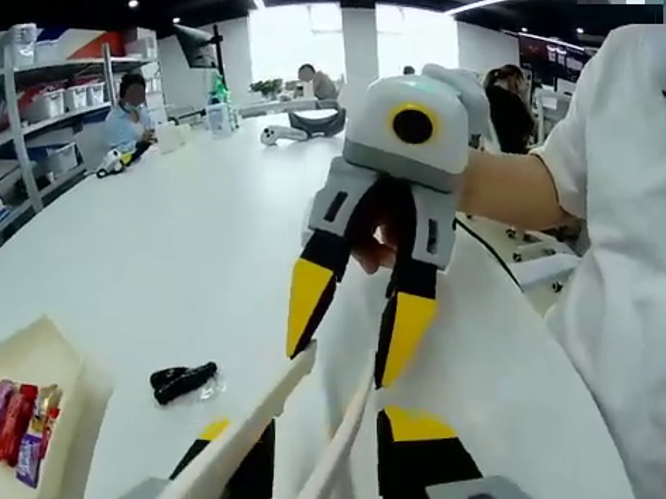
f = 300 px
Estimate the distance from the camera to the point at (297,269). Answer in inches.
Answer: 6.1 in.
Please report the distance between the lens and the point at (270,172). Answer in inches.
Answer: 22.0 in.
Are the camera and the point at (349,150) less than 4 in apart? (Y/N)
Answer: N.
